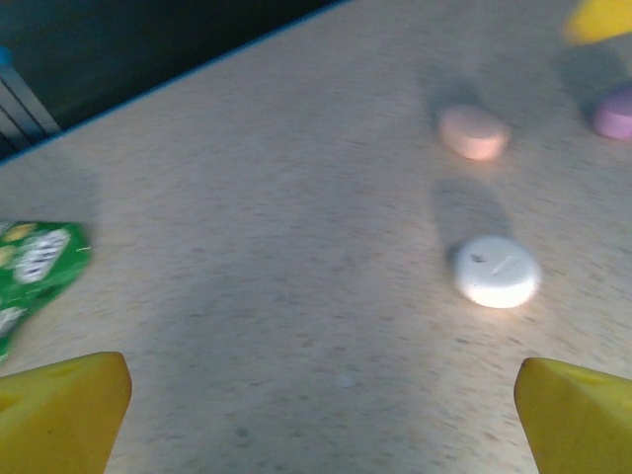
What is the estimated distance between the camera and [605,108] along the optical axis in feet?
0.987

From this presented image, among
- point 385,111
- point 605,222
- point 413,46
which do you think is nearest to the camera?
point 605,222

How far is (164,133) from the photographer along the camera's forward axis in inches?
16.17

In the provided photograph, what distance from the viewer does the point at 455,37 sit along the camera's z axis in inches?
17.84

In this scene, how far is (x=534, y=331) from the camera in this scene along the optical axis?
0.735 feet

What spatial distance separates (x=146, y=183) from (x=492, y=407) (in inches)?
13.02

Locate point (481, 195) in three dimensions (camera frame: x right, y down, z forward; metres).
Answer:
(0.127, -0.032, 0.295)

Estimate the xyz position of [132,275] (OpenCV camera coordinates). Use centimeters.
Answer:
(-14.0, 3.0, 29.3)

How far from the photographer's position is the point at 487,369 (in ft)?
0.704

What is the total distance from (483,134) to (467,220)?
7.5 cm

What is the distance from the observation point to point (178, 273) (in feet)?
0.946

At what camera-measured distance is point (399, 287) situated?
10.02 inches

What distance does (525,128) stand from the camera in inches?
13.19

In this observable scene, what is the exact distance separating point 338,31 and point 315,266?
0.375 meters

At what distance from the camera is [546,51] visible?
0.406 metres

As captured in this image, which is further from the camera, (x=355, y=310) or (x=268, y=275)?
(x=268, y=275)

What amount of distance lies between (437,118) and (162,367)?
0.312 meters

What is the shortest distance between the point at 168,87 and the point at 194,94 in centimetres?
4.7

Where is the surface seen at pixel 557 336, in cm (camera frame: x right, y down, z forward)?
(14.0, 5.8, 22.0)

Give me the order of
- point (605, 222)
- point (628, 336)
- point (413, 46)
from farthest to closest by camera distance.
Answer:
1. point (413, 46)
2. point (605, 222)
3. point (628, 336)

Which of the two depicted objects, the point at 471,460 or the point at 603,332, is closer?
the point at 471,460

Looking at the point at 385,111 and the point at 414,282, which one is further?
the point at 385,111

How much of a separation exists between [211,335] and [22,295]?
5.87 inches
